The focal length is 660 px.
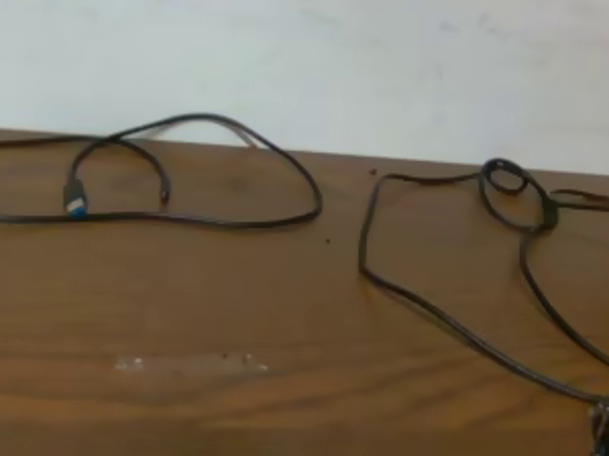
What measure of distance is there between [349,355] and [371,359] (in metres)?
0.013

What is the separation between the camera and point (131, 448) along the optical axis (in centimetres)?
29.3

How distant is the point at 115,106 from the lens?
0.581 meters

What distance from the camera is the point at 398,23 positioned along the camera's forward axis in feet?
1.937

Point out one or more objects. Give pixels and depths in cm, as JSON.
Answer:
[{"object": "small coil", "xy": [508, 188], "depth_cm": 63.3}]

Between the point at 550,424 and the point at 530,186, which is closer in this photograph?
the point at 550,424

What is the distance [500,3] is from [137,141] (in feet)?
1.122

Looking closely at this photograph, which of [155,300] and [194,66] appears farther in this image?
[194,66]

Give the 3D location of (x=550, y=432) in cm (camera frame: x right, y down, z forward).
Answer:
(12.8, 10.7, 35.3)

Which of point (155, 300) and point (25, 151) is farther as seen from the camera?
point (25, 151)

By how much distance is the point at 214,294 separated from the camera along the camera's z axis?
1.335 feet

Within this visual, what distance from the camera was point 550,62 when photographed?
63.4cm

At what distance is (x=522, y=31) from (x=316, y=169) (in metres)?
0.223

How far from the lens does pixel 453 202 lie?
58.0 cm

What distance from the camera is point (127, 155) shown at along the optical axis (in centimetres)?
55.9

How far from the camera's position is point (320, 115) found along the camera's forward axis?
0.620 m

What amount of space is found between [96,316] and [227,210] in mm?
161

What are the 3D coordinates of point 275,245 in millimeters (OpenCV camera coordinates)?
(-21, 12, 469)
